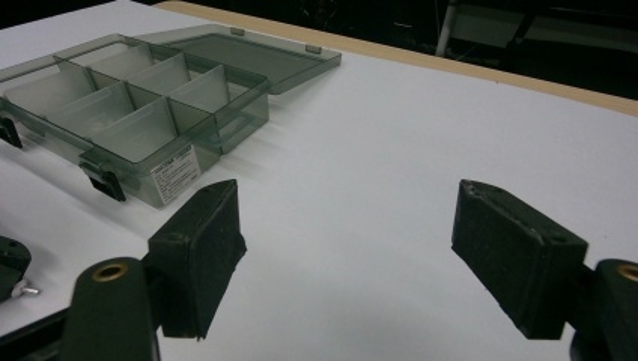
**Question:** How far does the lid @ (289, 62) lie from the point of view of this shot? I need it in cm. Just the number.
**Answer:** 37.6

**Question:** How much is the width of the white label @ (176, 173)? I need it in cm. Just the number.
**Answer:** 3.2

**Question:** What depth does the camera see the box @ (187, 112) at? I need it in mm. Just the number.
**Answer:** 239

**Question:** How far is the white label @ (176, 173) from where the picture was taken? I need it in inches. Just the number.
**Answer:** 8.4

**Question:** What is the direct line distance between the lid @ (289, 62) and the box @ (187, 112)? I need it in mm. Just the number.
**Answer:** 174

